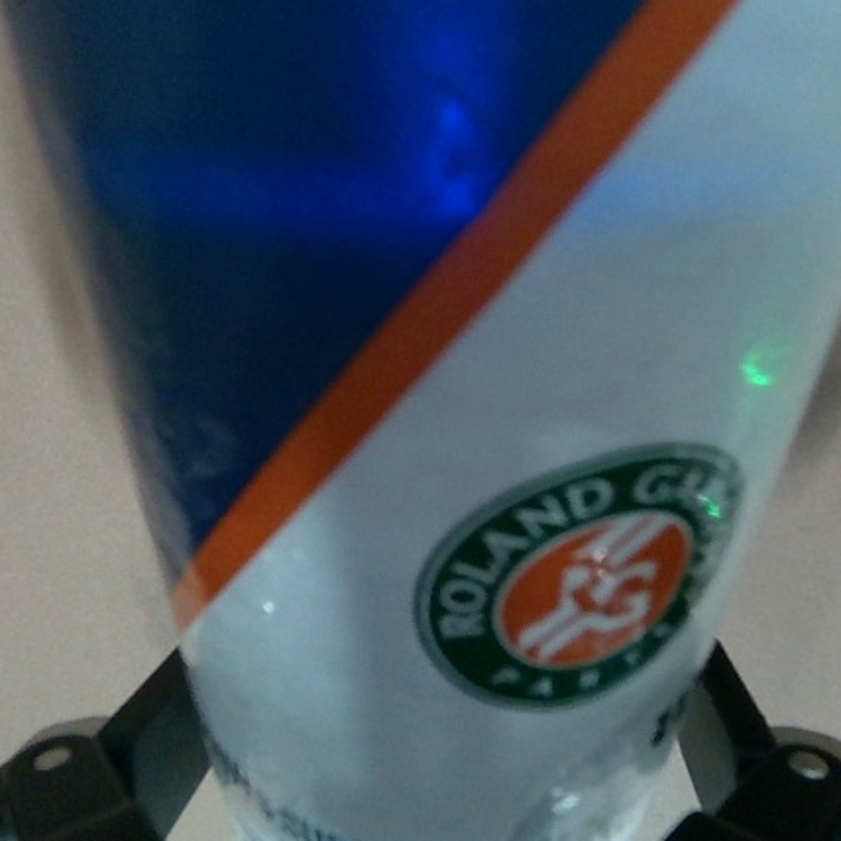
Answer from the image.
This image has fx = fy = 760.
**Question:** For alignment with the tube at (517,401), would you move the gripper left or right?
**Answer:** right

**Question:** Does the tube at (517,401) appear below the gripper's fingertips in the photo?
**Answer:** no

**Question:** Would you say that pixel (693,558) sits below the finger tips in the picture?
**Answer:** no

